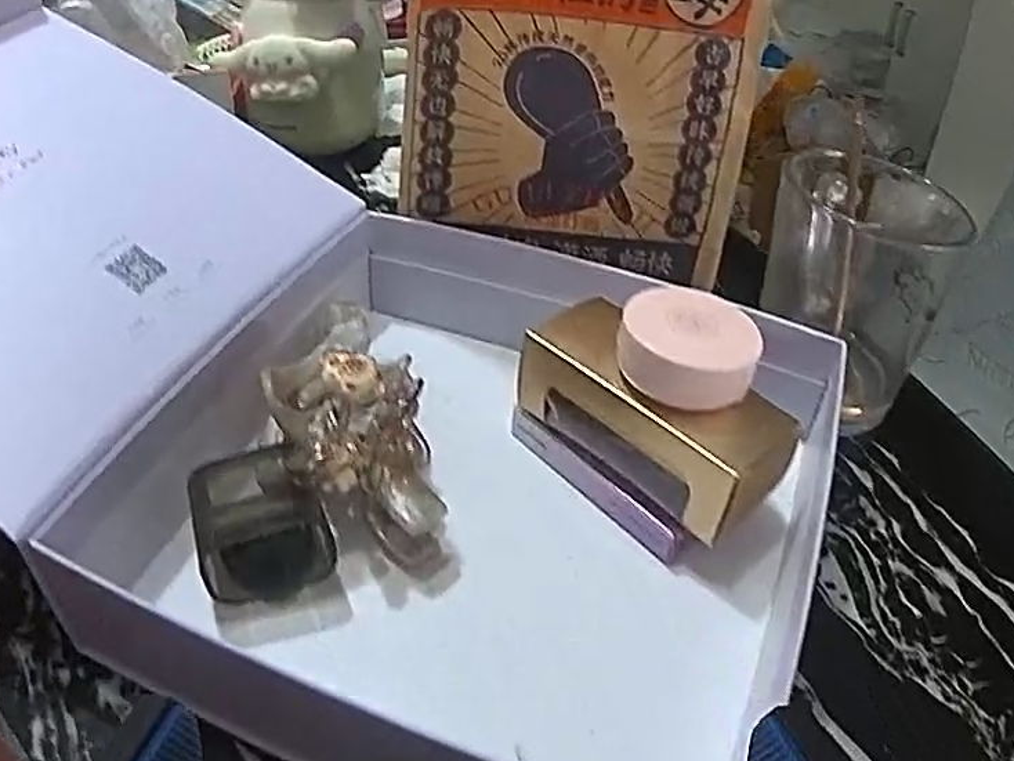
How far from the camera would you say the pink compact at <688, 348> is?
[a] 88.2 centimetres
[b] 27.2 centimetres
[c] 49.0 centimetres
b
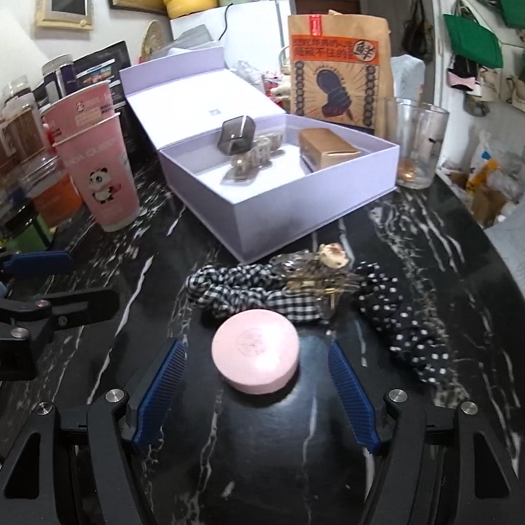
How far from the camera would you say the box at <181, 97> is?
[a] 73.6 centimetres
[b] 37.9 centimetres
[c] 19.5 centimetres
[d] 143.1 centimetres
b
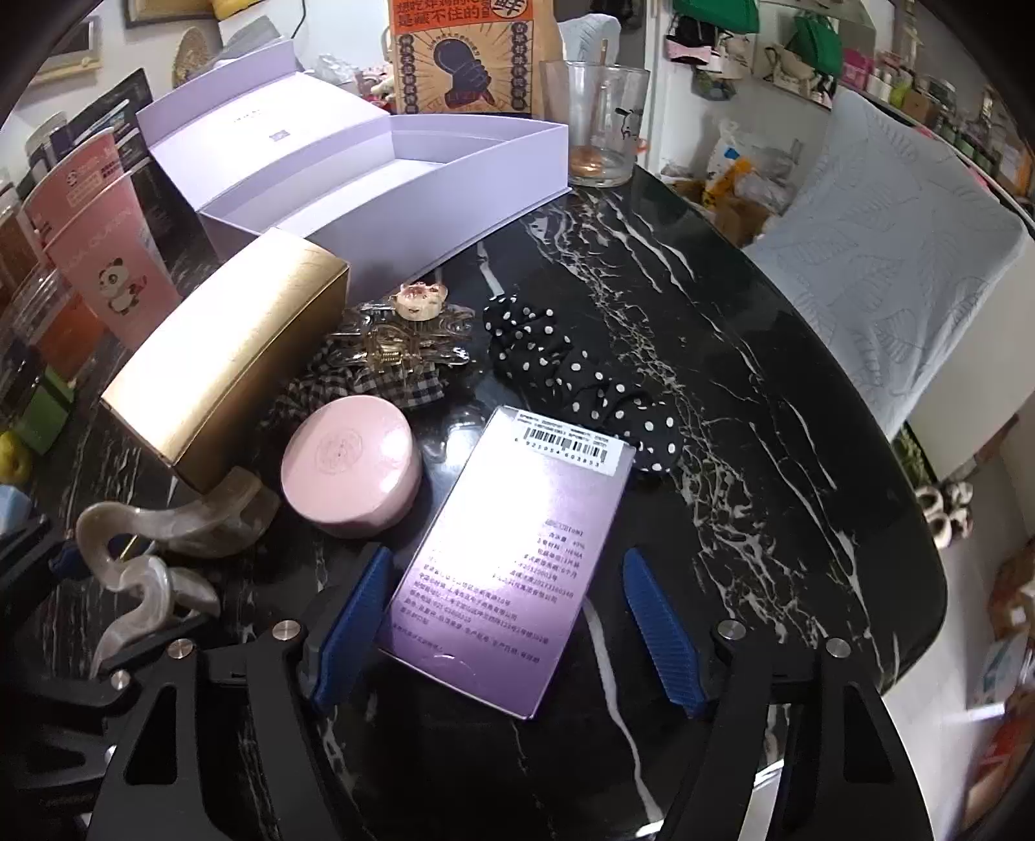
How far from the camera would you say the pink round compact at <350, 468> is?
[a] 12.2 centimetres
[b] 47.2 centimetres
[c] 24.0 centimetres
a
